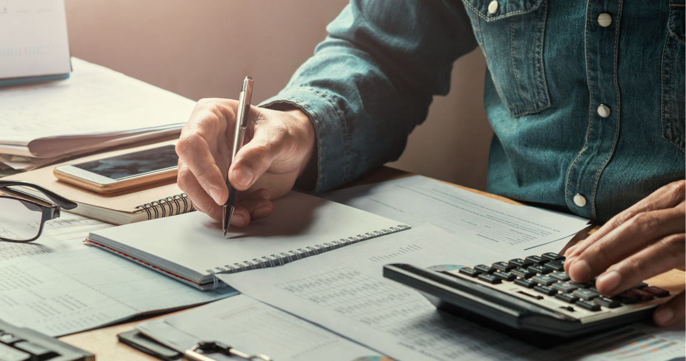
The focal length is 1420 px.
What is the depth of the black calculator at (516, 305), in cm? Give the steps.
Endpoints: (414, 289), (681, 271)
True size ~ 20.9 cm
Apparent size = sqrt((681 - 414)**2 + (289 - 271)**2) = 268 px
Distance = focal length * true size / apparent size = 1420 * 20.9 / 268 = 110.7 cm
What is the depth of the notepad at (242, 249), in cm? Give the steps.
Endpoints: (88, 241), (408, 226)
True size ~ 27.8 cm
Apparent size = sqrt((408 - 88)**2 + (241 - 226)**2) = 320 px
Distance = focal length * true size / apparent size = 1420 * 27.8 / 320 = 123.4 cm
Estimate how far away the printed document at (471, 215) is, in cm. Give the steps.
Endpoints: (336, 190), (561, 249)
True size ~ 22.1 cm
Apparent size = sqrt((561 - 336)**2 + (249 - 190)**2) = 233 px
Distance = focal length * true size / apparent size = 1420 * 22.1 / 233 = 134.7 cm
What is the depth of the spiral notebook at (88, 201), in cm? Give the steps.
Endpoints: (0, 178), (173, 147)
True size ~ 16.5 cm
Apparent size = sqrt((173 - 0)**2 + (178 - 147)**2) = 176 px
Distance = focal length * true size / apparent size = 1420 * 16.5 / 176 = 133.1 cm
